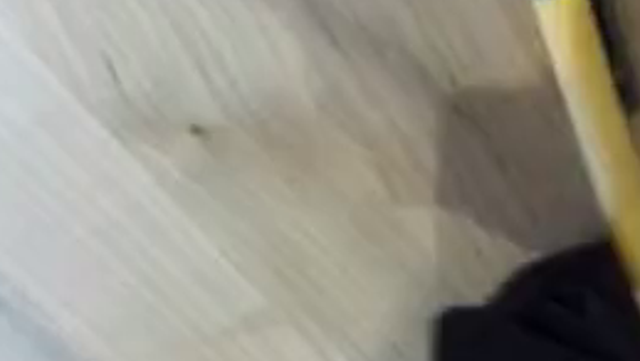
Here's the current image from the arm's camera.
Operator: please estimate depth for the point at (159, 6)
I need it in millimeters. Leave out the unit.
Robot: 179
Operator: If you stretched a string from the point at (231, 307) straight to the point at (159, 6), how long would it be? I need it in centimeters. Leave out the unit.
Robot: 7.5
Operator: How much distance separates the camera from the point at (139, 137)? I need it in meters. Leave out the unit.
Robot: 0.195
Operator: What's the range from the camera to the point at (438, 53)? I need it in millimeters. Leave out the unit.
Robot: 176
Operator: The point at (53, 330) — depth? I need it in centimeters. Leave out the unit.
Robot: 22.8
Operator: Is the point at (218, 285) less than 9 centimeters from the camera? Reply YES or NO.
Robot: NO
